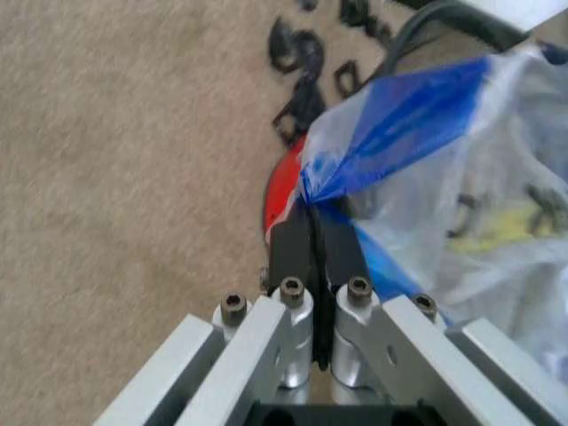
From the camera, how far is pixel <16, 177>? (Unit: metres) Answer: 0.314
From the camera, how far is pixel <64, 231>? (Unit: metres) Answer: 0.329
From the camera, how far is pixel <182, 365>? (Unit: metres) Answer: 0.067
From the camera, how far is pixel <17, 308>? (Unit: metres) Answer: 0.308
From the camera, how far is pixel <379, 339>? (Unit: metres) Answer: 0.078
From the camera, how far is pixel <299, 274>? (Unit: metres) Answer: 0.098
